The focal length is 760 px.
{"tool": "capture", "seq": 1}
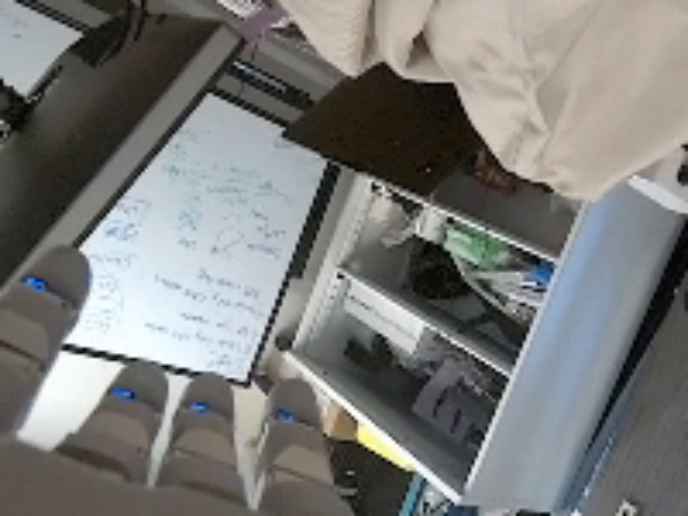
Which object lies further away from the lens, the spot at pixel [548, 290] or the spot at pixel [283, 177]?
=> spot at pixel [283, 177]
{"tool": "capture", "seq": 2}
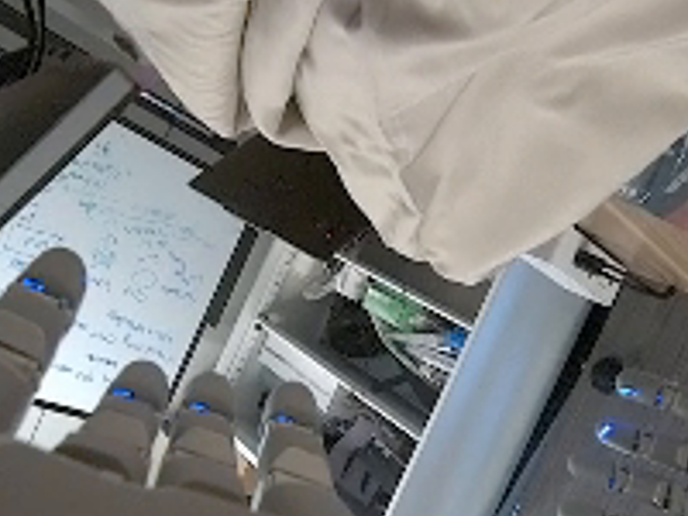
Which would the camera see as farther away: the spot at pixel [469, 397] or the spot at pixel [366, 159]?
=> spot at pixel [469, 397]
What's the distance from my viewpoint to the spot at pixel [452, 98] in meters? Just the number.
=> 0.29
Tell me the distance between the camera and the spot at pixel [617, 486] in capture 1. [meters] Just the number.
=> 2.02
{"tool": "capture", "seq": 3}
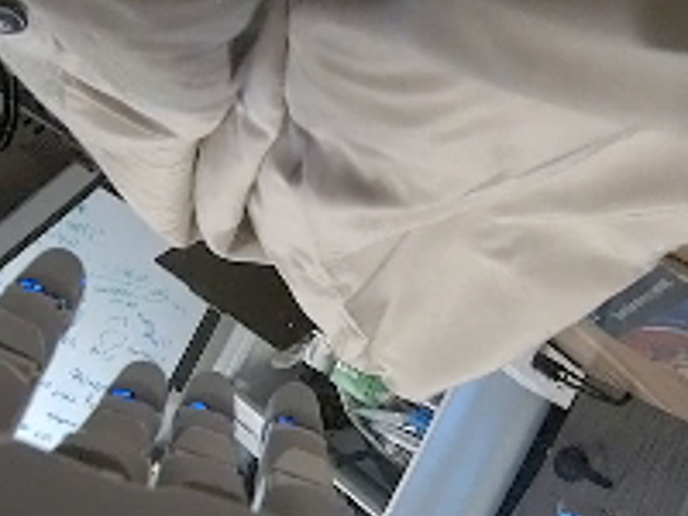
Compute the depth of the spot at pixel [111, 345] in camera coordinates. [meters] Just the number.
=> 2.19
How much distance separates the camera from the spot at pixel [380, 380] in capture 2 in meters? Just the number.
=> 2.26
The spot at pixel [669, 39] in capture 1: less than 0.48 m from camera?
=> yes
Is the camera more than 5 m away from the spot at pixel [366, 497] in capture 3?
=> no
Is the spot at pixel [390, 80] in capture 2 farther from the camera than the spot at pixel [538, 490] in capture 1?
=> no
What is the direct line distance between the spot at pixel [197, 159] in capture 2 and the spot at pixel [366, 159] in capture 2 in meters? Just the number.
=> 1.94
